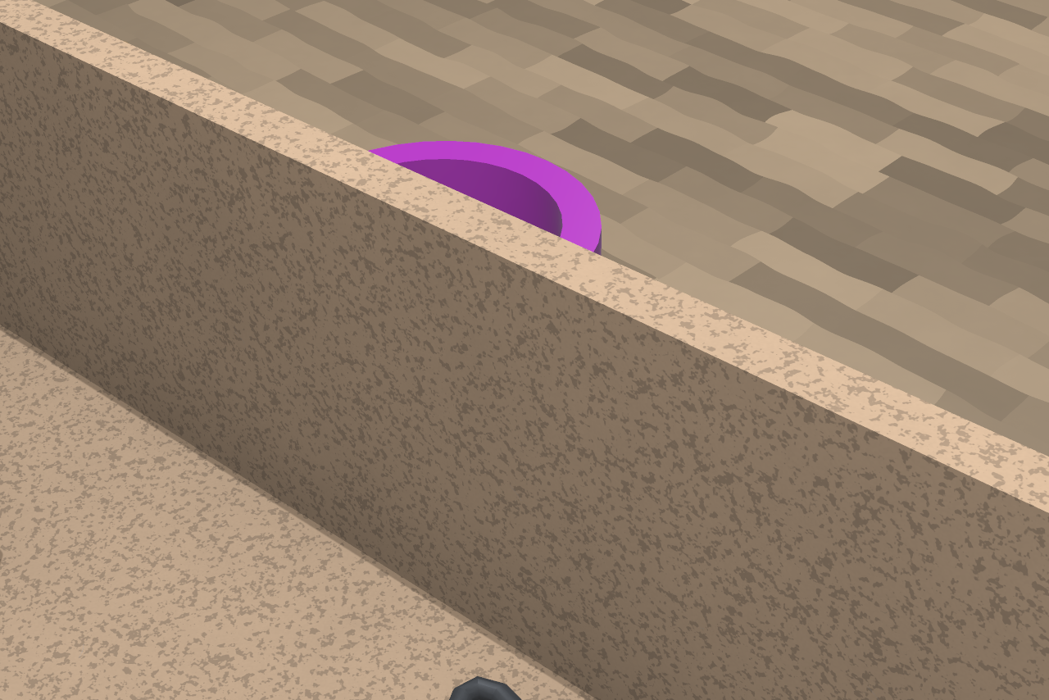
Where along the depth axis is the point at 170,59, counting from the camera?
2.02 m, roughly.
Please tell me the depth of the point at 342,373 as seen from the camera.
0.42 m.
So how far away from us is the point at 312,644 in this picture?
About 0.43 m.
